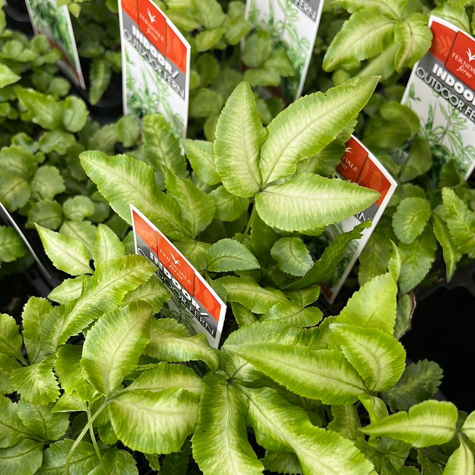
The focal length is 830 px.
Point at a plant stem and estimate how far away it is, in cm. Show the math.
Location: (248, 224)
Endpoints: (241, 244), (255, 204)
Size in the image = √((255 − 241)² + (244 − 204)²) = 42 px
True size ≈ 2.7 cm
Distance from the camera = focal length × true size / size in the image = 830 × 2.7 / 42 = 53.4 cm
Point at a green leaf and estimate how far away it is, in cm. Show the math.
Location: (305, 370)
Endpoints: (227, 345), (366, 391)
Size in the image = √((366 − 227)² + (391 − 345)²) = 146 px
True size ≈ 7.7 cm
Distance from the camera = focal length × true size / size in the image = 830 × 7.7 / 146 = 43.8 cm
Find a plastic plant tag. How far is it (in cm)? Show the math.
Location: (366, 178)
Endpoints: (332, 302), (370, 152)
Size in the image = √((370 − 332)² + (302 − 152)²) = 155 px
True size ≈ 10.1 cm
Distance from the camera = focal length × true size / size in the image = 830 × 10.1 / 155 = 54.1 cm
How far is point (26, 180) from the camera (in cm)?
62.9
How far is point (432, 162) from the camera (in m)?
0.62
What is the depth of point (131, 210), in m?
0.50
